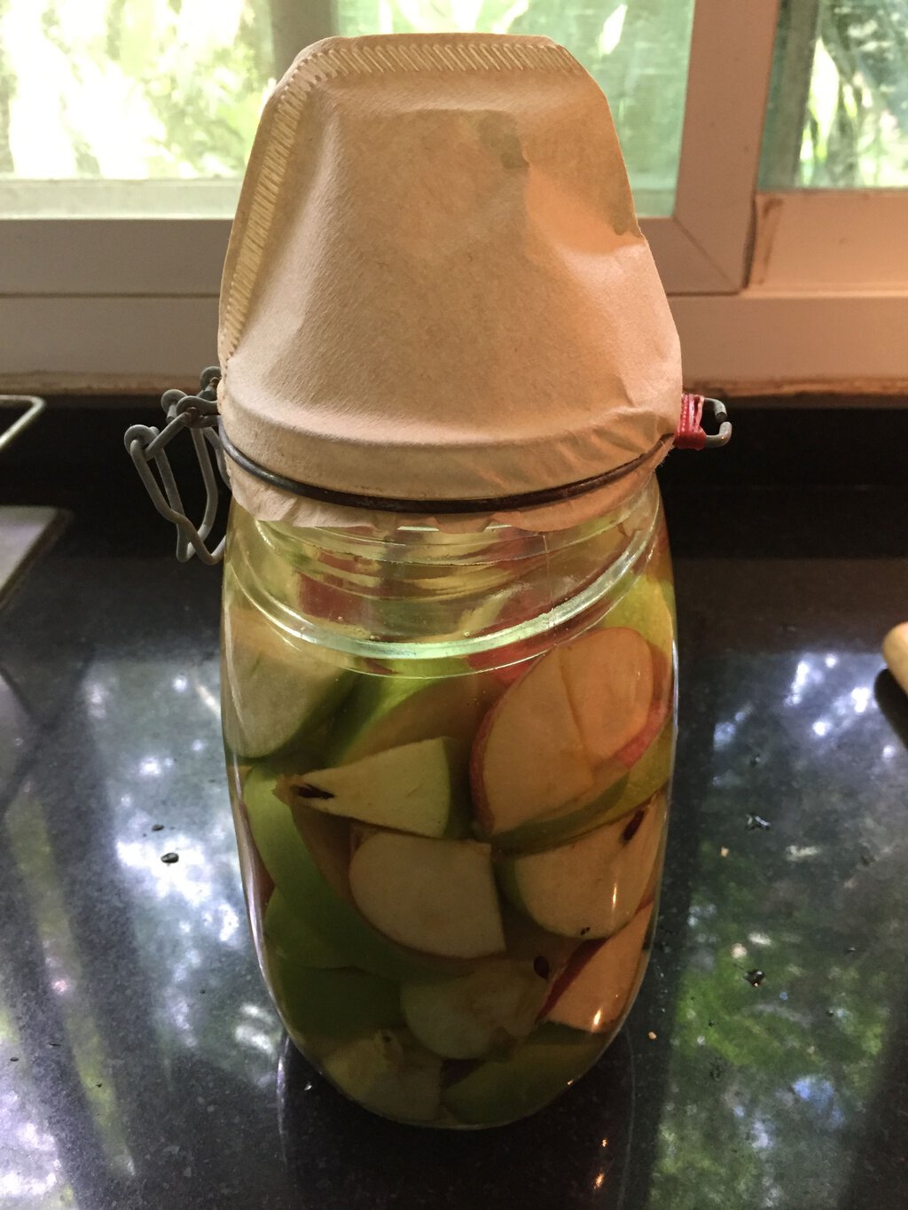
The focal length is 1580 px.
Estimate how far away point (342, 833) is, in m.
0.39
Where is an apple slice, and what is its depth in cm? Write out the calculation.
Location: (560, 729)
Edge pixels: (481, 823), (640, 636)
Size in the image = sqrt((640 - 481)^2 + (823 - 636)^2) = 245 px
True size: about 5.9 cm
Distance = focal length * true size / size in the image = 1580 * 5.9 / 245 = 38.0 cm
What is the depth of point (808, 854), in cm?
53.5
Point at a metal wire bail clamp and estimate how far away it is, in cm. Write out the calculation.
Location: (204, 446)
Edge pixels: (182, 392), (186, 562)
Size in the image = sqrt((186 - 182)^2 + (562 - 392)^2) = 170 px
True size: about 4.4 cm
Distance = focal length * true size / size in the image = 1580 * 4.4 / 170 = 40.9 cm
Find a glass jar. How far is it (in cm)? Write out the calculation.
Location: (450, 794)
Edge pixels: (450, 537), (450, 1123)
Size in the image = 1123 - 537 = 586 px
True size: about 14.7 cm
Distance = focal length * true size / size in the image = 1580 * 14.7 / 586 = 39.6 cm
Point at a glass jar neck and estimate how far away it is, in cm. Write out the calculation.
Location: (436, 580)
Edge pixels: (229, 590), (646, 554)
Size in the image = sqrt((646 - 229)^2 + (590 - 554)^2) = 419 px
True size: about 10.5 cm
Distance = focal length * true size / size in the image = 1580 * 10.5 / 419 = 39.6 cm
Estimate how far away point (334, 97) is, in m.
0.35
